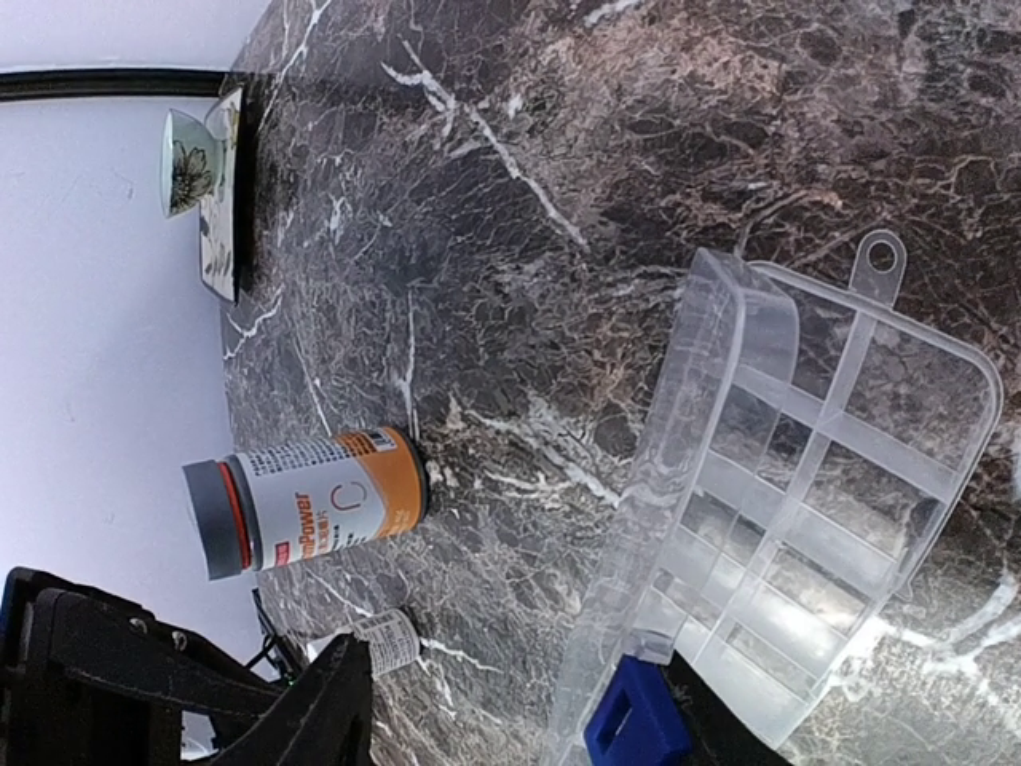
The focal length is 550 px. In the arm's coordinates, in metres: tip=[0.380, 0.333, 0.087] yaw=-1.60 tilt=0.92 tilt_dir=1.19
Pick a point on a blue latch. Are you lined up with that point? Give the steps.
Blue latch: pixel (635, 726)
Where the gripper would land if it went straight down: (705, 543)
Offset right in the picture ≈ 0.032 m (measured parallel to the ground, though from here the point appears left of the landing spot)
Offset up in the picture ≈ 0.005 m (measured parallel to the ground, though from here the point appears below the landing spot)
Picture right, in the arm's axes = (cos(yaw), sin(yaw)) = (cos(-1.60), sin(-1.60)) = (-0.029, -1.000)
Picture up, in the arm's axes = (-sin(yaw), cos(yaw)) = (1.000, -0.029)
Move = offset right × picture right + offset up × picture up = 0.032 × (-0.029, -1.000) + 0.005 × (1.000, -0.029) = (0.004, -0.032) m
New position = tip + move = (0.380, 0.333) + (0.004, -0.032) = (0.384, 0.301) m
Length of the move = √(0.004² + (-0.032)²) = 0.032 m
Lined up (within 0.02 m)? 0.032 ≥ 0.02, so no
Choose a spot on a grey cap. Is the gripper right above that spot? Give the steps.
Grey cap: pixel (211, 501)
Where the gripper would land if it went straight down: (705, 543)
Offset right in the picture ≈ -0.147 m
Offset up in the picture ≈ -0.009 m (measured parallel to the ground, though from here the point appears above the landing spot)
Picture right, in the arm's axes = (cos(yaw), sin(yaw)) = (cos(-1.60), sin(-1.60)) = (-0.029, -1.000)
Picture up, in the arm's axes = (-sin(yaw), cos(yaw)) = (1.000, -0.029)
Move = offset right × picture right + offset up × picture up = -0.147 × (-0.029, -1.000) + (-0.009) × (1.000, -0.029) = (-0.005, 0.147) m
New position = tip + move = (0.380, 0.333) + (-0.005, 0.147) = (0.375, 0.480) m
Length of the move = √((-0.005)² + 0.147²) = 0.147 m
Lined up (within 0.02 m)? 0.147 ≥ 0.02, so no
